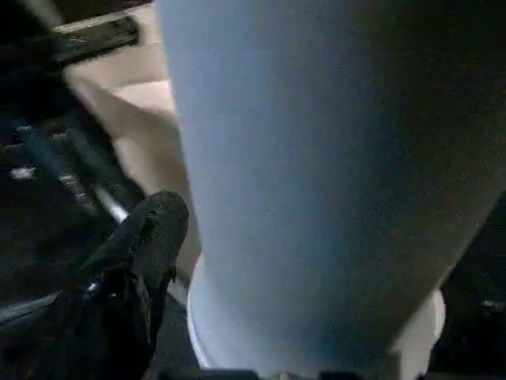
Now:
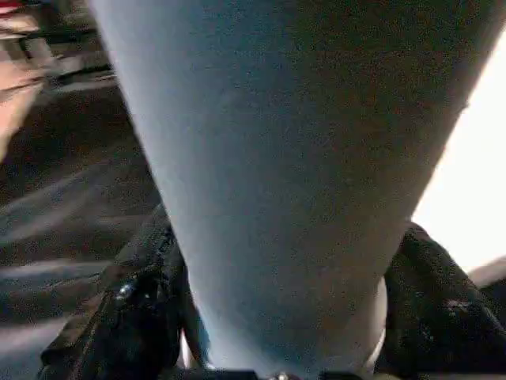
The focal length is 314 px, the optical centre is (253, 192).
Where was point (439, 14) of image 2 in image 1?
on the gripper
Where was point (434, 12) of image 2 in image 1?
on the gripper
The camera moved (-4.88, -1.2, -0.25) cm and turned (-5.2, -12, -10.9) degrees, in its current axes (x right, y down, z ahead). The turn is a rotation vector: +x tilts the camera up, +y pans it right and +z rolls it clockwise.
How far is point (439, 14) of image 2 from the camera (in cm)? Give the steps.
Match in image 1: it moves with the camera, so can't triangulate
Estimated depth ≈ 3.5 cm
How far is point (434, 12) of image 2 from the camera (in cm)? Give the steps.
Match in image 1: it moves with the camera, so can't triangulate
Estimated depth ≈ 3.4 cm
